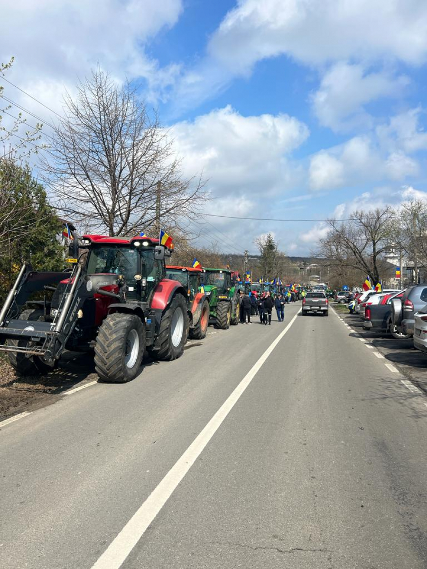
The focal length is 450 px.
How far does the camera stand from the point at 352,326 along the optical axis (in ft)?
75.8

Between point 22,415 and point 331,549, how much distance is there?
453cm

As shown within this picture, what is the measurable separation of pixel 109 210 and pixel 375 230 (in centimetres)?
3139

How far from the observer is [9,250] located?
10234mm

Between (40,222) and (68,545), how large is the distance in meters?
9.21

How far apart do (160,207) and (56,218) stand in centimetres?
459

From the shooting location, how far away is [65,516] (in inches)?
136

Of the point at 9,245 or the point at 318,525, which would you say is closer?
the point at 318,525

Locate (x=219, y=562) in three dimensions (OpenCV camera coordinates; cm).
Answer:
(4, 182, 292)

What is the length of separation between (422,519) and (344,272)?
77300 mm

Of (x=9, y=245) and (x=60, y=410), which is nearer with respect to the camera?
(x=60, y=410)

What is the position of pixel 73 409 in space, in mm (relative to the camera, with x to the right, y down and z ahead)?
(-1986, 1783, 6359)

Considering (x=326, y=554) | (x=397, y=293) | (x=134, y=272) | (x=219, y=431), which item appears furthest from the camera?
(x=397, y=293)

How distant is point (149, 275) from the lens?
996cm

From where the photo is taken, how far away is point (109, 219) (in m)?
15.3

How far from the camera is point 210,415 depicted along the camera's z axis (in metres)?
6.14

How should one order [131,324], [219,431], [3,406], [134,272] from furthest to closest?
[134,272], [131,324], [3,406], [219,431]

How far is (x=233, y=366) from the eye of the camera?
995 centimetres

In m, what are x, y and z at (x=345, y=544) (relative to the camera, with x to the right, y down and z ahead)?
(0.93, 1.83, 3.15)

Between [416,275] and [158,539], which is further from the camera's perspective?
[416,275]

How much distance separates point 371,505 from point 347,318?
2697cm

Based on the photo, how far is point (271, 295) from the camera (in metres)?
23.3

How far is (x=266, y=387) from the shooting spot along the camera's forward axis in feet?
26.0
